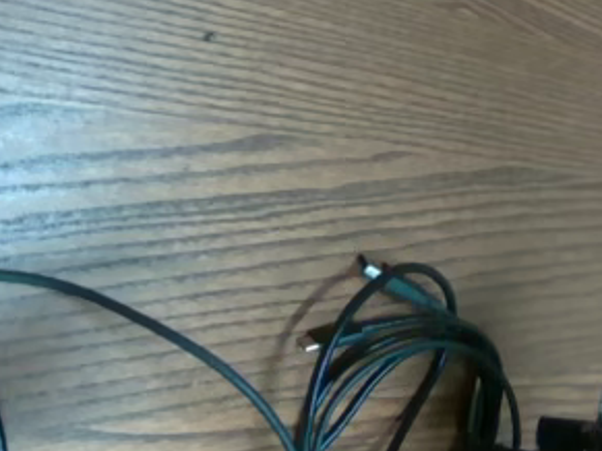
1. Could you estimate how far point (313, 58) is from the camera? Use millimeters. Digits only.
310
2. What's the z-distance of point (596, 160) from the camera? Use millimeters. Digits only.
434
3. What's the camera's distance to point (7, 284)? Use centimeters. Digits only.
23.7
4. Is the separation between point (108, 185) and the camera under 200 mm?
No
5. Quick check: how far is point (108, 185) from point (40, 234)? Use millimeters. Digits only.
32
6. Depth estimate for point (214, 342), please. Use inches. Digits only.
11.2
